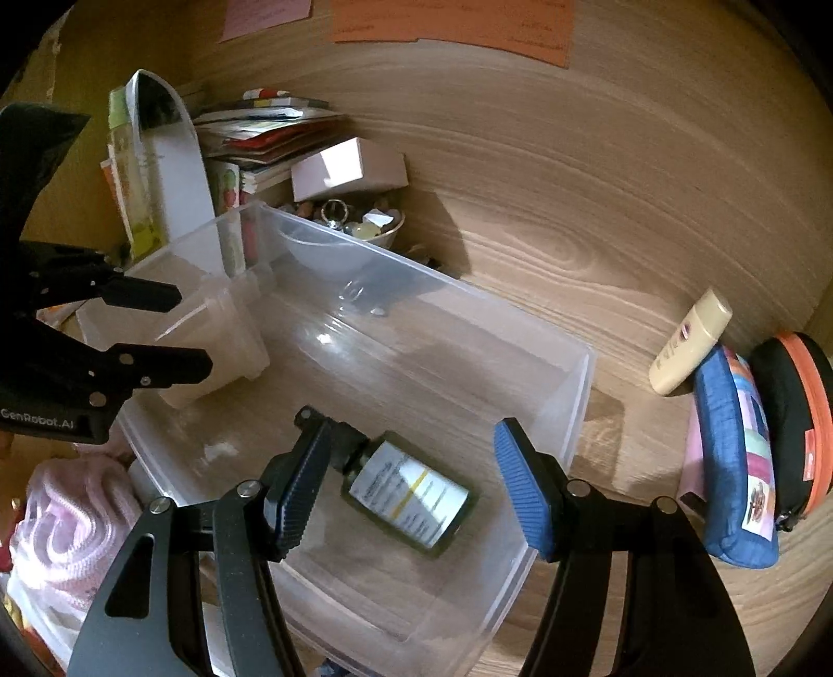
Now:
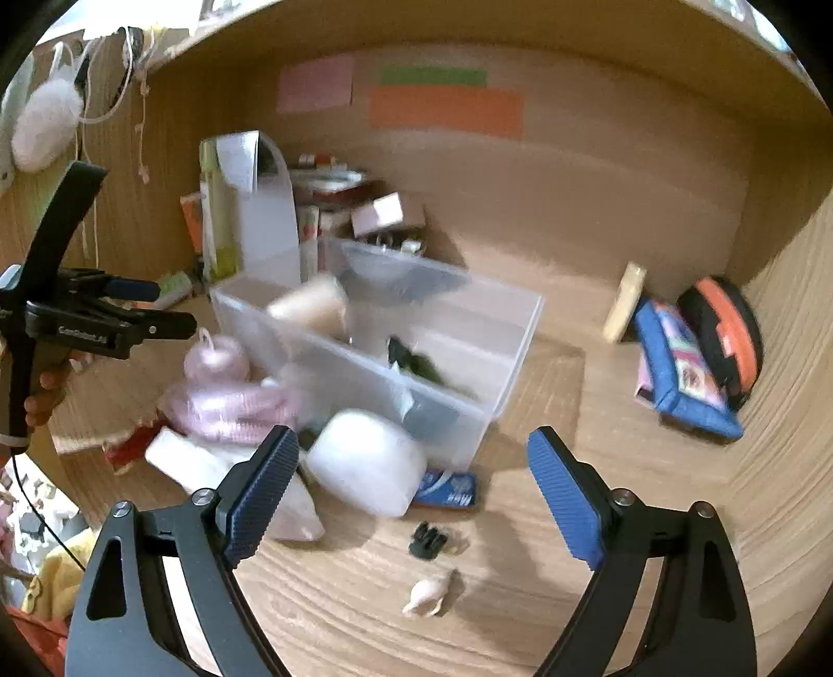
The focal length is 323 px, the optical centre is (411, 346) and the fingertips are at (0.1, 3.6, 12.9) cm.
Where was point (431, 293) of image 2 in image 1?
[403, 295]
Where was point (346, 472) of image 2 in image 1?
out of view
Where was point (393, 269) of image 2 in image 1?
[345, 259]
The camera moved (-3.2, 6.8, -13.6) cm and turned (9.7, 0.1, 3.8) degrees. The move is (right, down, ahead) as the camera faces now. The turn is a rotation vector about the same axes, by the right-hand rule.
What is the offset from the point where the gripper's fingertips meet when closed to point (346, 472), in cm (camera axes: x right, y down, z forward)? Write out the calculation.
Same point in image 1: out of view, so can't triangulate
Depth ~ 15.3 cm
Right of the camera ~ -3.3 cm
Down from the camera ~ 6.4 cm
Offset = (right, down, depth) - fingertips = (-3.3, 6.4, 15.3) - (0.1, 3.6, 12.9) = (-3.4, 2.8, 2.4) cm
Between the fingers? no
